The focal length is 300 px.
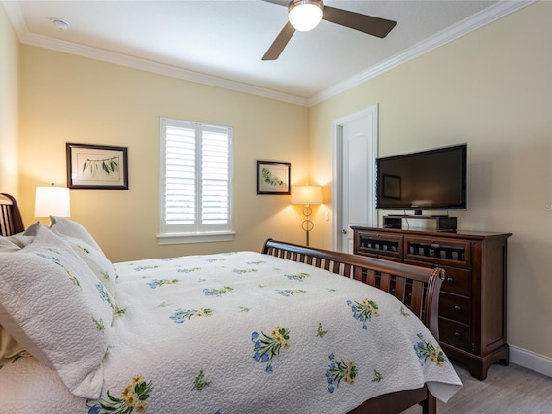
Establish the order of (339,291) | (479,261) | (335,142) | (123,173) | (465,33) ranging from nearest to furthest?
(339,291)
(479,261)
(465,33)
(123,173)
(335,142)

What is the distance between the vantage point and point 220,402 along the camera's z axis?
0.99 m

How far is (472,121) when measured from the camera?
8.92 ft

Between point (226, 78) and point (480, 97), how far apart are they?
277 cm

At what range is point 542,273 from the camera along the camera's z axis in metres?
2.29

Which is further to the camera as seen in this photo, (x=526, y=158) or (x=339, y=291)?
(x=526, y=158)

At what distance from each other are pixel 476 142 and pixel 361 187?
1430 millimetres

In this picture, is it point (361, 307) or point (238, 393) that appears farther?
point (361, 307)

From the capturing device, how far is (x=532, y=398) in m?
1.97

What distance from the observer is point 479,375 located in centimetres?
219

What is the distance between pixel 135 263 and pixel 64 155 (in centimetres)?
158

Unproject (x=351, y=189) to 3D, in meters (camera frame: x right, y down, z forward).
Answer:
(1.00, -0.23, 4.08)

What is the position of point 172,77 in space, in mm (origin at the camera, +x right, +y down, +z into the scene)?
(-1232, -1542, 3597)

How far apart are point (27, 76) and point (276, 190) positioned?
9.81 feet

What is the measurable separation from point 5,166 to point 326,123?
11.8 ft

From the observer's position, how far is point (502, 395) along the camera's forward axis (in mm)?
2008

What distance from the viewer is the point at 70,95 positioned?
121 inches

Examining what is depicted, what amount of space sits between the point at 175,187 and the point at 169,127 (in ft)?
2.32

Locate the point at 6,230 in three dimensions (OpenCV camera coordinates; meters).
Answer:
(-1.66, 0.15, 1.84)

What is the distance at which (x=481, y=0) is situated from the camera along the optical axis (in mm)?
2429

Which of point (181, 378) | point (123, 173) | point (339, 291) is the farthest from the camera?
point (123, 173)

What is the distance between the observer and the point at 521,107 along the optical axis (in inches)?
95.2
